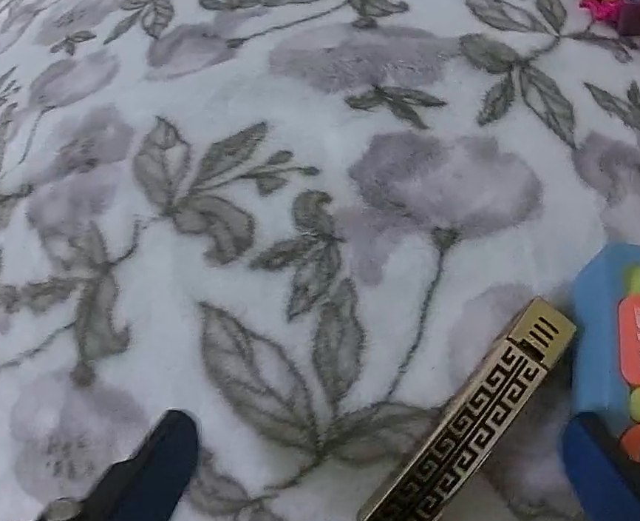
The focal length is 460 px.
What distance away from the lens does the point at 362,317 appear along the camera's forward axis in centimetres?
14.2

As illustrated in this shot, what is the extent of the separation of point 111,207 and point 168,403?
8.5 centimetres

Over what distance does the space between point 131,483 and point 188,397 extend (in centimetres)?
7.3

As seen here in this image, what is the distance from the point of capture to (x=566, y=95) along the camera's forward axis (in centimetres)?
16.2

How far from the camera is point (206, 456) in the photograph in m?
0.13

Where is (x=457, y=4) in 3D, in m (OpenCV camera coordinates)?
(0.063, -0.128, 0.191)

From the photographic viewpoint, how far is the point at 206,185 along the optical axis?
0.17 meters

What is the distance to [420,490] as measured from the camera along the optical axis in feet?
0.34

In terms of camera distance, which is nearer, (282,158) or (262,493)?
(262,493)

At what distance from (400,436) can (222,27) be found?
204mm

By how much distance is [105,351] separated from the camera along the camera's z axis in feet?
0.50

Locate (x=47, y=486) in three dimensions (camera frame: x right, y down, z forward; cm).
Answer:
(-10.9, 8.3, 13.7)

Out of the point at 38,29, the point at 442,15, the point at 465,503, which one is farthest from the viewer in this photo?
the point at 38,29

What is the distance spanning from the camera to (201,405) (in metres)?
0.14

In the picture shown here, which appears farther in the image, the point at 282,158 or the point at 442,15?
the point at 442,15

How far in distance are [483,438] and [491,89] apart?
135 mm

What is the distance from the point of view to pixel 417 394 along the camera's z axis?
0.13 m

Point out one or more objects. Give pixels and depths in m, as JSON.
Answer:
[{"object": "gold patterned lighter", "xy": [468, 431], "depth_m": 0.107}]
